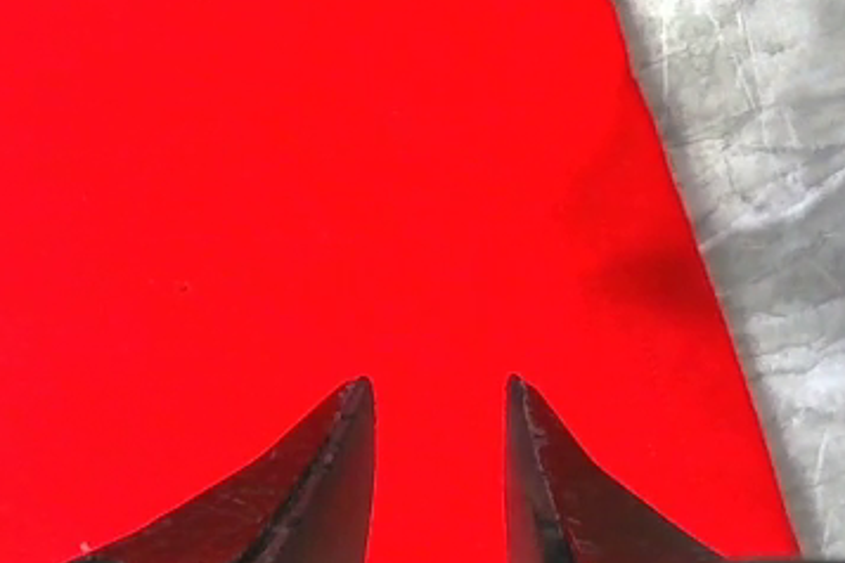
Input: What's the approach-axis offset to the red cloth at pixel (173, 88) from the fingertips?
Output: 6.9 cm forward.
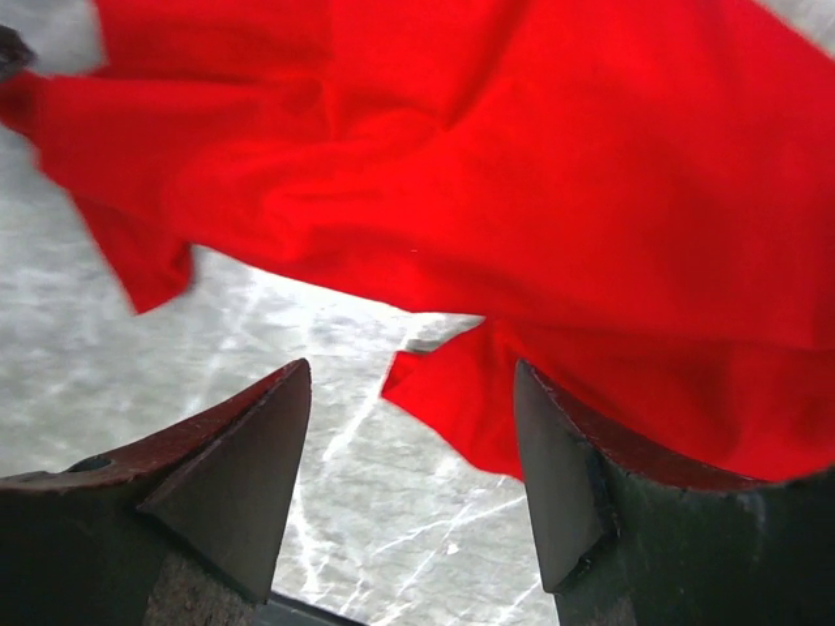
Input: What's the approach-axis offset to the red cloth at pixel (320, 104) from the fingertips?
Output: 11.8 cm forward.
